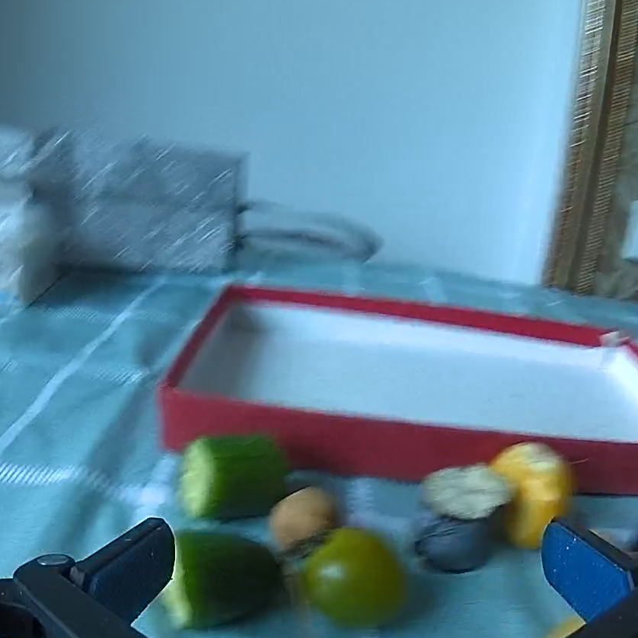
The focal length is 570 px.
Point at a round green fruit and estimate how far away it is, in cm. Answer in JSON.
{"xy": [355, 577], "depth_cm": 17.4}
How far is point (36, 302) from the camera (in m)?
0.417
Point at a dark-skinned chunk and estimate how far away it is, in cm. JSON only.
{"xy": [462, 512], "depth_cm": 20.7}
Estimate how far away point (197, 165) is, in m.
0.495
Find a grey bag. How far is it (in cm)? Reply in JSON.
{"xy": [154, 215], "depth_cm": 50.2}
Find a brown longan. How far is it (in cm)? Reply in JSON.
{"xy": [302, 516], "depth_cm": 20.6}
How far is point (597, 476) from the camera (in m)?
0.269
